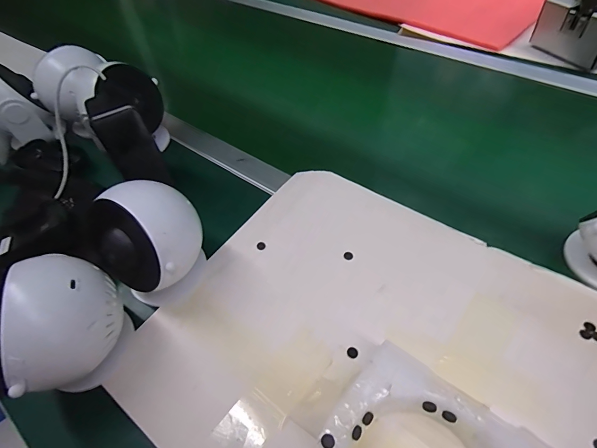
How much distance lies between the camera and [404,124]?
1262mm

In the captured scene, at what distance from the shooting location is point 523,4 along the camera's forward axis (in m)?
0.769

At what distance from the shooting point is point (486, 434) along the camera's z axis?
26.0 centimetres

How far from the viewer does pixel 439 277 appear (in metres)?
0.380

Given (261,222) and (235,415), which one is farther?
(261,222)

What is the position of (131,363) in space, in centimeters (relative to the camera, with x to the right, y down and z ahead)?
(-16.0, 13.3, 34.2)

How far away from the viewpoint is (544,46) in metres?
0.634

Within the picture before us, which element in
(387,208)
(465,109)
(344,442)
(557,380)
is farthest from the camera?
(465,109)

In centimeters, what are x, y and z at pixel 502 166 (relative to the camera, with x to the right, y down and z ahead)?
(61.6, -17.3, 108.3)

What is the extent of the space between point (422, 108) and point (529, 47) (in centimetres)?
53.8

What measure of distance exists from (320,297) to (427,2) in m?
0.813

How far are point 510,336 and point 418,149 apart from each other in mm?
1014

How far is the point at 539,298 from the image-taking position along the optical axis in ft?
1.141

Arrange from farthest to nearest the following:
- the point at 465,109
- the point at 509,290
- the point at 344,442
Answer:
the point at 465,109 → the point at 509,290 → the point at 344,442

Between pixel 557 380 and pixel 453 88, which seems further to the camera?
pixel 453 88

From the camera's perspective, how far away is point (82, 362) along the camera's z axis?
0.292 meters

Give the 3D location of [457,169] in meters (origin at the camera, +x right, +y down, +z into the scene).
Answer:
(0.523, -0.179, 1.179)

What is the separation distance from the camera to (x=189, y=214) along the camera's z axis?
35.1 cm

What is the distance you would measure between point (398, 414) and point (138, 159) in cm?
41.5

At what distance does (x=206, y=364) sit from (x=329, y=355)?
11.8 cm

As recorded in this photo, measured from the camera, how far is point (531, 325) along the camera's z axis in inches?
13.07

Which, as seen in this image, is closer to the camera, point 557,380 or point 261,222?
point 557,380

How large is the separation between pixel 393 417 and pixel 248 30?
76.56 inches
